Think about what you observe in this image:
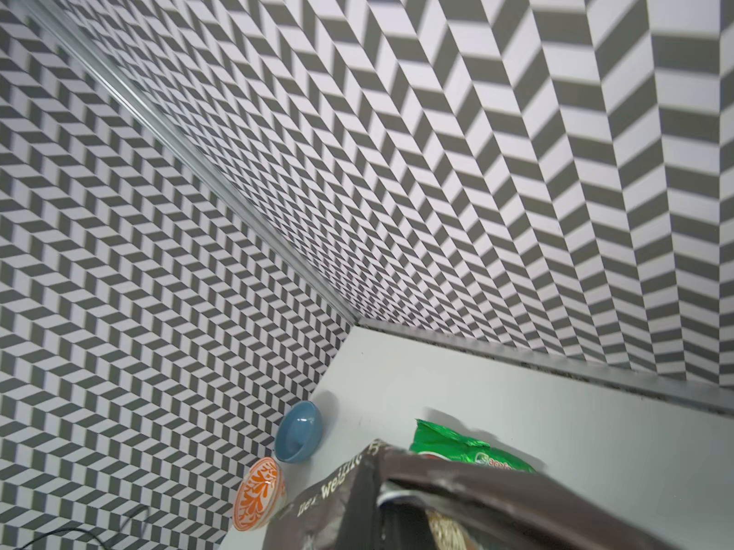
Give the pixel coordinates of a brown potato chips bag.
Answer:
(497, 495)

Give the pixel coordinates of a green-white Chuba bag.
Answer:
[469, 453]

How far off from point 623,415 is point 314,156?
0.455 meters

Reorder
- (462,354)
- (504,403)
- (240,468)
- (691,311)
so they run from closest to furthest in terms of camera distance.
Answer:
1. (691,311)
2. (504,403)
3. (462,354)
4. (240,468)

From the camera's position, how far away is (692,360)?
28.6 cm

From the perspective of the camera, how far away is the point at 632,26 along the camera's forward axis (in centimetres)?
15.5

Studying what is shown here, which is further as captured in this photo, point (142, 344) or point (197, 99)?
point (142, 344)

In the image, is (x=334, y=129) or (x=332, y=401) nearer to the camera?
(x=334, y=129)

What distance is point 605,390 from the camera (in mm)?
368

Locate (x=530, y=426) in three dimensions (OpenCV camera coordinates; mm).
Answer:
(210, 182, 391)

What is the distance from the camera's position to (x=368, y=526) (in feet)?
0.199

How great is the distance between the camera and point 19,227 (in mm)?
465

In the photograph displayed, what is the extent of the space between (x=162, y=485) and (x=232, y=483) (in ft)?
0.448

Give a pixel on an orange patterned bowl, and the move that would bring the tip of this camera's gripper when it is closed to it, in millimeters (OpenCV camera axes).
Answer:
[258, 493], offset (-207, 337, 477)

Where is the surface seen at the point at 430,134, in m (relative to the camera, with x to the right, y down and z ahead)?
(0.053, -0.109, 0.263)

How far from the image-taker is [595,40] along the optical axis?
0.165 m

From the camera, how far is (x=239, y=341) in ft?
2.188

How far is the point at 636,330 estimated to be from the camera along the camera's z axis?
29.6 centimetres

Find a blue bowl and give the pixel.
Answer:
(297, 431)

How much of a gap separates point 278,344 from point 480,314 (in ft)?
1.573

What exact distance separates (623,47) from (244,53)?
308 millimetres
